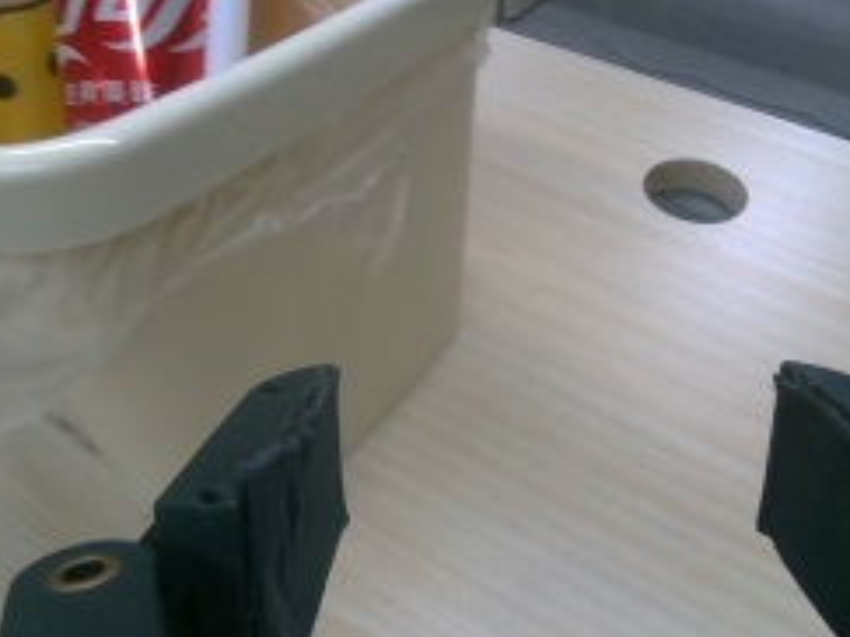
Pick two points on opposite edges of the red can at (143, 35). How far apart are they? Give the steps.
Real span ~ 4.4 cm
Endpoints: (57, 35), (204, 35)
Span in pixels = 204 - 57 = 147 px
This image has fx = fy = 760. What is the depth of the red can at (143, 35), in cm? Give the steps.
Distance = focal length * real span / span in pixels = 760 * 4.4 / 147 = 22.7 cm
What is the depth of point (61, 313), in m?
0.145
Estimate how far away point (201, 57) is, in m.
0.229
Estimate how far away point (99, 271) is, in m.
0.141
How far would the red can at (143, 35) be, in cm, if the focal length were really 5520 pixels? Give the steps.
Distance = focal length * real span / span in pixels = 5520 * 4.4 / 147 = 165.2 cm
